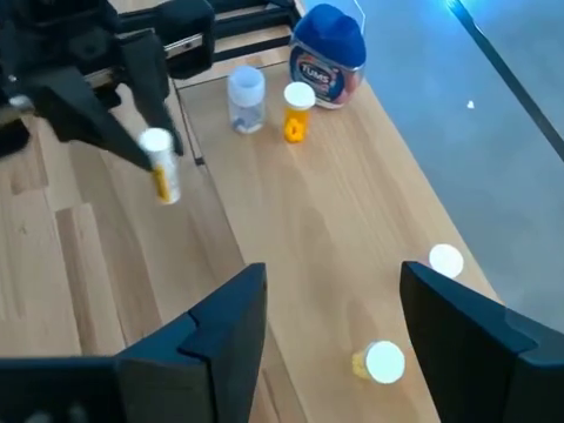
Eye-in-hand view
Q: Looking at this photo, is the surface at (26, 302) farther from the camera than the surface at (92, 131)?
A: Yes
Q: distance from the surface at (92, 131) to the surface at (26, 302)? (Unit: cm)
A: 30.8 cm
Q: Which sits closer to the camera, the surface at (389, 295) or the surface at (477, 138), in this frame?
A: The surface at (389, 295)
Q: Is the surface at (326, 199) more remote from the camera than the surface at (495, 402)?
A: Yes
